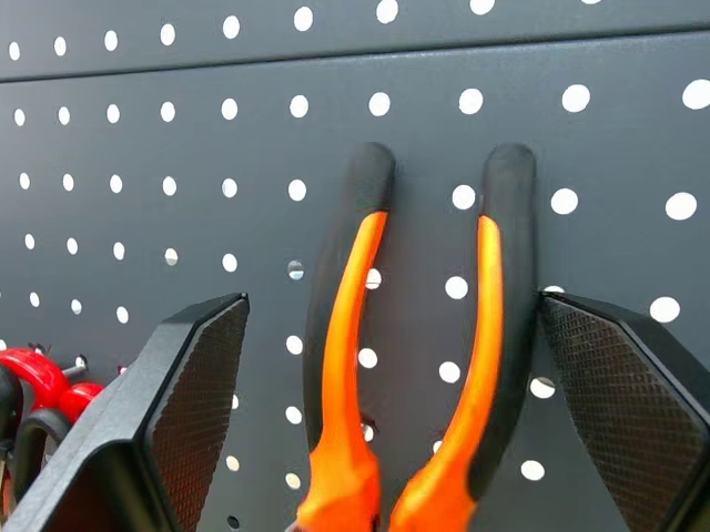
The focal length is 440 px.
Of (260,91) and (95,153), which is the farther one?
(95,153)

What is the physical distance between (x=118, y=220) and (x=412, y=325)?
0.373 feet

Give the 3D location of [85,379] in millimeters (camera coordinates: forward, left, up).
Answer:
(178, 108, -47)

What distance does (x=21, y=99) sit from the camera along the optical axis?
0.560 feet

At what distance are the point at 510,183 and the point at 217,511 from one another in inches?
5.98

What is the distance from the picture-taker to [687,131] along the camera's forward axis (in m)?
0.094

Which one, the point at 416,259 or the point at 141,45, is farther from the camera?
the point at 141,45

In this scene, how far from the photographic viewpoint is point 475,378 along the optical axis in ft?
0.306

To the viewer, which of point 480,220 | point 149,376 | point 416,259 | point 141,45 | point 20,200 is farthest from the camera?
point 20,200

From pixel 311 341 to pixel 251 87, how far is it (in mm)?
79

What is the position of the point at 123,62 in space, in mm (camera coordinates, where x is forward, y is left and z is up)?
(149, 77, 70)

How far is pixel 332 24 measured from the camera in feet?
0.391

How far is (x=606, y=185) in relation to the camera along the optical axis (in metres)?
0.102

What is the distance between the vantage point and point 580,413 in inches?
3.28

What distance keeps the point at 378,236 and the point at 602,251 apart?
2.12 inches

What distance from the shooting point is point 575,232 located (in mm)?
106

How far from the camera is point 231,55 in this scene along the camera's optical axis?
0.132 meters
